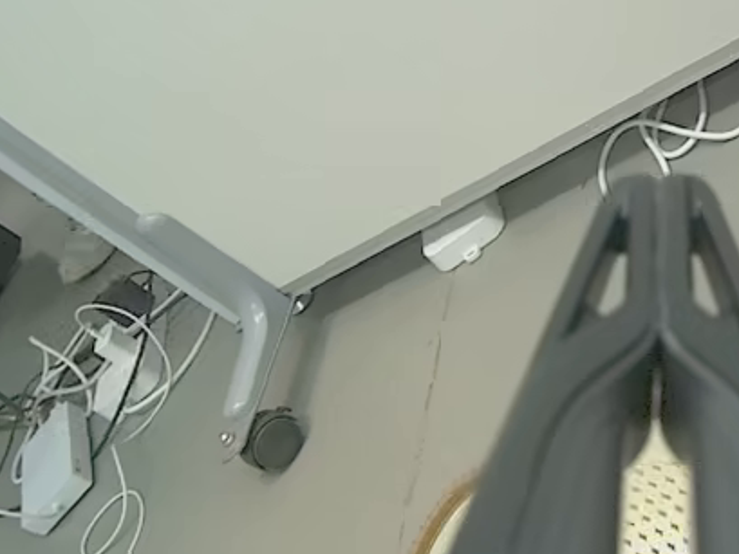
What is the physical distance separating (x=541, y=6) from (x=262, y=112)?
0.978 ft

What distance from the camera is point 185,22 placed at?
0.855 meters

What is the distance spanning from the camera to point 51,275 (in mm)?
2071

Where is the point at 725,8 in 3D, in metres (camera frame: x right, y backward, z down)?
(0.307, -0.730, -0.240)

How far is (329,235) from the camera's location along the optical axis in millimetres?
1039

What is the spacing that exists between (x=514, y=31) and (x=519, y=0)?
33mm

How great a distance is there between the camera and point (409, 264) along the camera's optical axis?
1106 mm

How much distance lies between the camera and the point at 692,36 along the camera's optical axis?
758 millimetres

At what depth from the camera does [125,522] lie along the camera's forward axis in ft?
4.065

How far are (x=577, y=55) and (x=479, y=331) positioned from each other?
301 millimetres

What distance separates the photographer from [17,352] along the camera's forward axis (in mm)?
1920

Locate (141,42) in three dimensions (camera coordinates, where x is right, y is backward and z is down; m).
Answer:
(-0.201, -0.880, -0.215)

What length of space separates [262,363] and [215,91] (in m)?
0.313

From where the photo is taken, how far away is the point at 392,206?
0.992 metres

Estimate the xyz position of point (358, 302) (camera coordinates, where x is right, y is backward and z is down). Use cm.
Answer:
(-1.0, -114.1, 2.9)

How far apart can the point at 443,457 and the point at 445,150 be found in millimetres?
299

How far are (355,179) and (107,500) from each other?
1.943 ft

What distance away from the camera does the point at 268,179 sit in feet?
3.241
